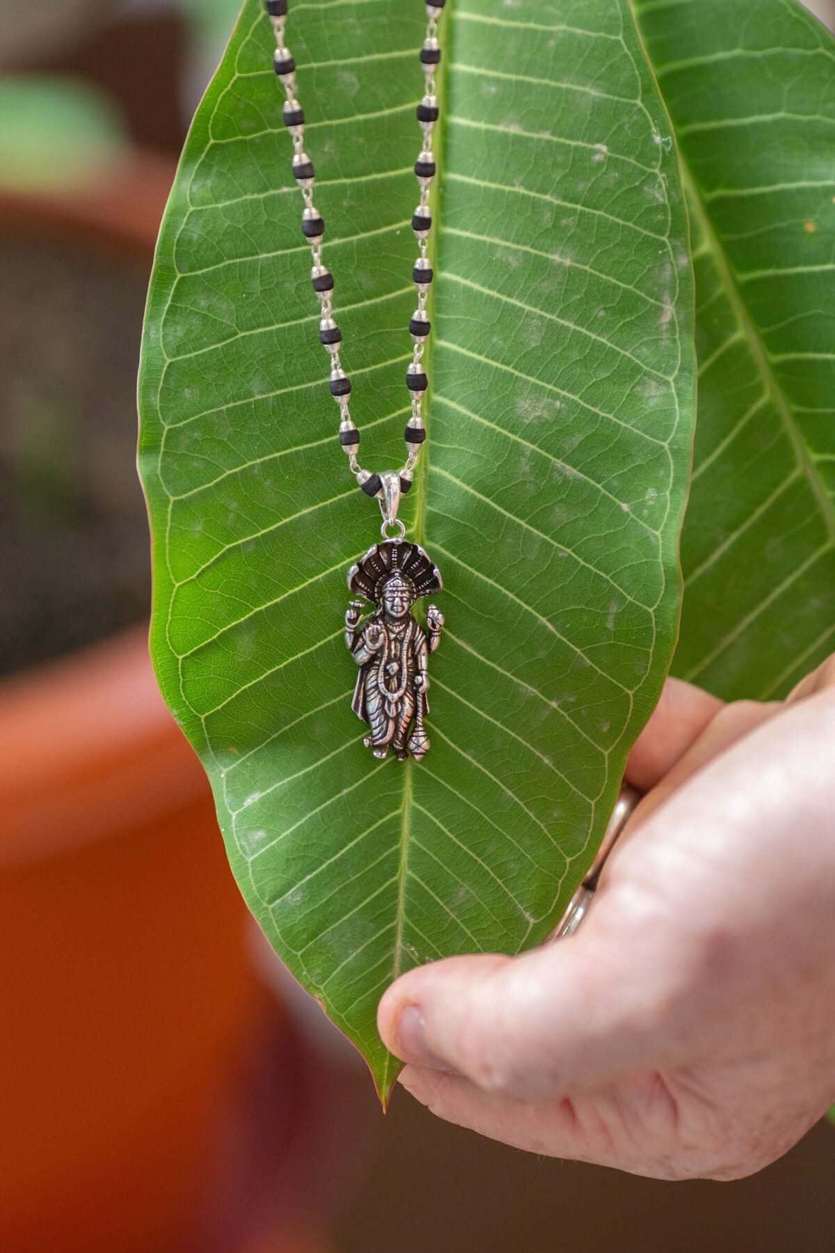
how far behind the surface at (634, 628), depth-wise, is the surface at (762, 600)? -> Approximately 3.2 centimeters.
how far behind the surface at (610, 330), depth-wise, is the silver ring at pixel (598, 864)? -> Approximately 4.1 centimeters.
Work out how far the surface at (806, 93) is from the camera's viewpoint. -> Approximately 21.2 centimeters.
